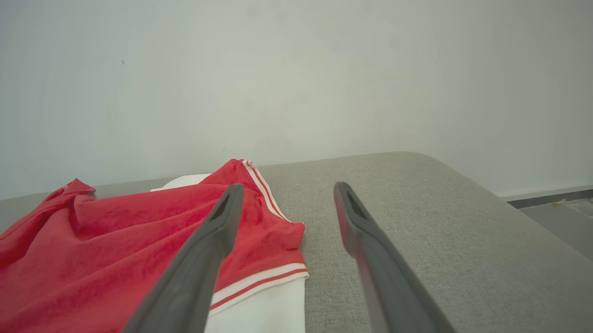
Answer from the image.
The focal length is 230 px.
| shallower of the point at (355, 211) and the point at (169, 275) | point at (169, 275) |
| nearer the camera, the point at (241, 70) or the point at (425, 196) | point at (425, 196) |
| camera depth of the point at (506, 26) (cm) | 53.1 |
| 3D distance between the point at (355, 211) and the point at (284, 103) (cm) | 54.3 |
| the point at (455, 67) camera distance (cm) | 57.0 |
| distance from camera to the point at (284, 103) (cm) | 58.6 |
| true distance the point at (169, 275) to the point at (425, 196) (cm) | 34.5 |
